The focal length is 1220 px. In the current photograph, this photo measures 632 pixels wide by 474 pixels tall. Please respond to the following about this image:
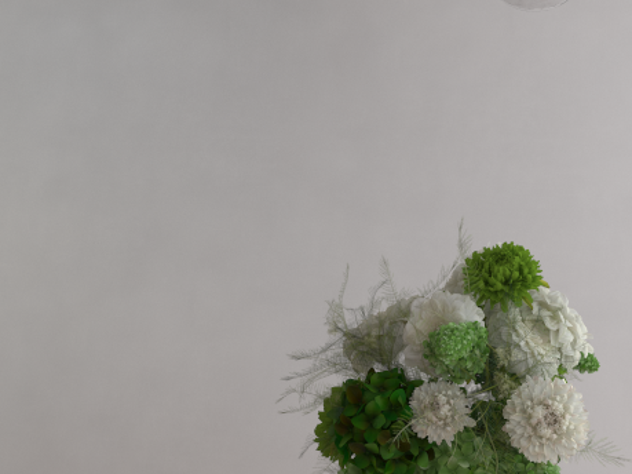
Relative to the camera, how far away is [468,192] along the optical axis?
3488 millimetres

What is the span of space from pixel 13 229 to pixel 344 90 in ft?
3.76

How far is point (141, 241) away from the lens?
3770 mm

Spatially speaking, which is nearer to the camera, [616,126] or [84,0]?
[616,126]

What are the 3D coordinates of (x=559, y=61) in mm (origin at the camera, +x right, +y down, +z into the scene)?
(706, -508, 3483)

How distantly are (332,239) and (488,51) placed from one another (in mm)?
717

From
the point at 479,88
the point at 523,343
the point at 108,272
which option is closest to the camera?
the point at 523,343

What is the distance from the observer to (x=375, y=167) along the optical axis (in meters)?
3.59

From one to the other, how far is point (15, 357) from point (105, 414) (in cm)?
36

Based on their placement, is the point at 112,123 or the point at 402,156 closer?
the point at 402,156

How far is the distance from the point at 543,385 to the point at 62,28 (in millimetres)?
3125

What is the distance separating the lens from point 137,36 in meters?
3.92

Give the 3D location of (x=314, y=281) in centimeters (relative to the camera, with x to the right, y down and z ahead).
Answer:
(0, 13, 357)

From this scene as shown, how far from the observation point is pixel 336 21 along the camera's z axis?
372 centimetres

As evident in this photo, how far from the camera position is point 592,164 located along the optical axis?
3.39 m

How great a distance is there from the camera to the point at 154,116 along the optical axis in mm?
3844

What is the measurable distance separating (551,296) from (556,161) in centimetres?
222

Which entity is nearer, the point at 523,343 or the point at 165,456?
the point at 523,343

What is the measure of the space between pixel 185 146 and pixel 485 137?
937 millimetres

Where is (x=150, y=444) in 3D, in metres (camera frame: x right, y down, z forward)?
(-0.48, 0.60, 3.63)

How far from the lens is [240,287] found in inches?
143

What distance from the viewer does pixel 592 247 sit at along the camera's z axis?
3349 mm

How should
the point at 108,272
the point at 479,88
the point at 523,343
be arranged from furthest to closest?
the point at 108,272 → the point at 479,88 → the point at 523,343
